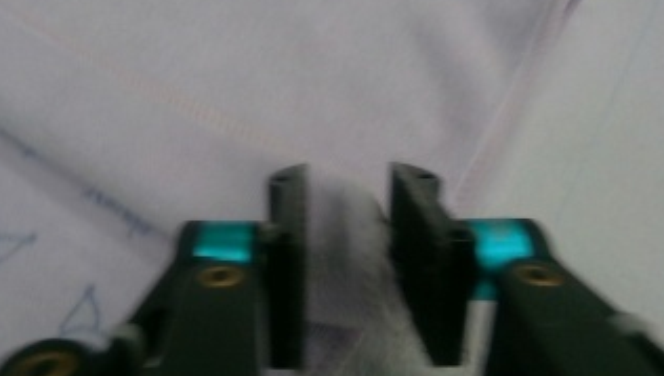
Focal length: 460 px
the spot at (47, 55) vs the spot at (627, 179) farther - the spot at (47, 55)
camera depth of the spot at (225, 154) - 13 cm
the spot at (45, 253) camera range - 12 cm
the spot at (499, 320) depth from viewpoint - 7 cm
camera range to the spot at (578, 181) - 13 cm
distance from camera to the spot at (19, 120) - 15 cm
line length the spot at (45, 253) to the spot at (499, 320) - 12 cm
